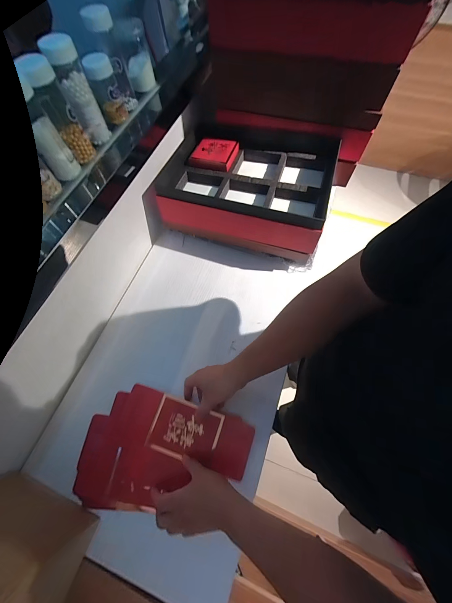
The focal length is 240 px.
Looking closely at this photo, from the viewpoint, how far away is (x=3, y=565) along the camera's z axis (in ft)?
0.820

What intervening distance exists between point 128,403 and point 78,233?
1.485 ft

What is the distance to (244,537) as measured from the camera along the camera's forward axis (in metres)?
0.293

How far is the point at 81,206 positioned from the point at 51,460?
0.451m

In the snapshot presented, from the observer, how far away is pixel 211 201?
18.30 inches

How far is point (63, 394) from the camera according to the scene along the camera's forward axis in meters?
0.450

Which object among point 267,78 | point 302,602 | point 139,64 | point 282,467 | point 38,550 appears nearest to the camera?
point 302,602

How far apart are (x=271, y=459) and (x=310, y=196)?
1.116 metres

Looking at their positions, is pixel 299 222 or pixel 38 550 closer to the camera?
pixel 38 550

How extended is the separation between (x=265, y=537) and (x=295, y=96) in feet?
2.727

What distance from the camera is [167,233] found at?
2.001 feet

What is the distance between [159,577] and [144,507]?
0.315ft

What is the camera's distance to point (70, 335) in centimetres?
46.8

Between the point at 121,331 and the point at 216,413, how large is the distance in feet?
0.858

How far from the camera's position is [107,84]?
403 millimetres

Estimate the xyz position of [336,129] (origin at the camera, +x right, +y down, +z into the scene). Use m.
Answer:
(0.240, -0.372, 0.513)

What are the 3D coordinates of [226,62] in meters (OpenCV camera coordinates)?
(0.000, -0.509, 0.506)

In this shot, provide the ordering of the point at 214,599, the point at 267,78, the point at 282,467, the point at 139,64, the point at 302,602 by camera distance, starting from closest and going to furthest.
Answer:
the point at 302,602
the point at 214,599
the point at 139,64
the point at 267,78
the point at 282,467

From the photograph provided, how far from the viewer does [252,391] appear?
19.16 inches

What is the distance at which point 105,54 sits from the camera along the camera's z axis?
0.385 m

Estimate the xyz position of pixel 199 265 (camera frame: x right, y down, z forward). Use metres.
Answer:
(-0.064, -0.087, 0.577)

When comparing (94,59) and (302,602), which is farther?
(94,59)

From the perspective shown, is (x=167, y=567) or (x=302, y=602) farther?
(x=167, y=567)
